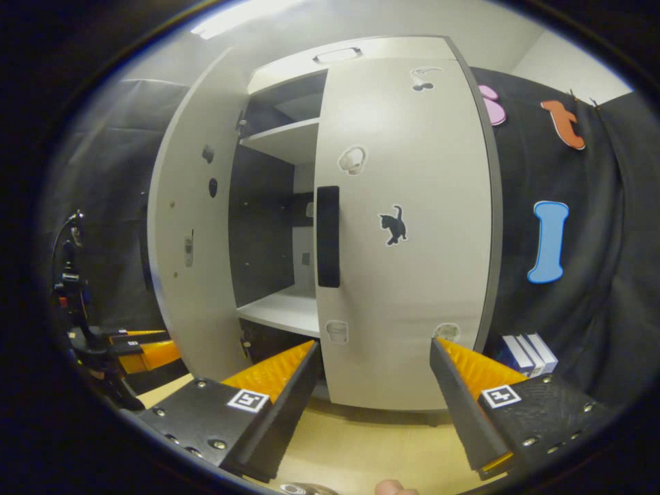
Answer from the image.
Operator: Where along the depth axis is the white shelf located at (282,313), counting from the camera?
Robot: 49 centimetres.
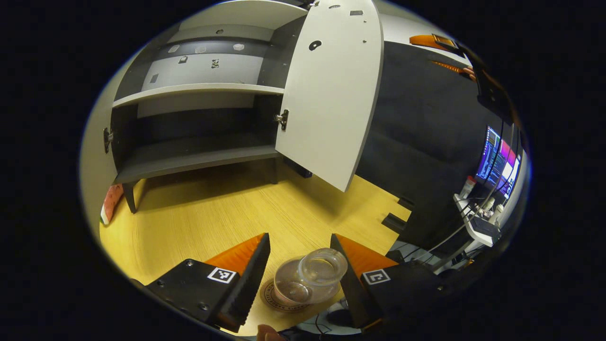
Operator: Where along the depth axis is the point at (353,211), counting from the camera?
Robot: 41 centimetres.
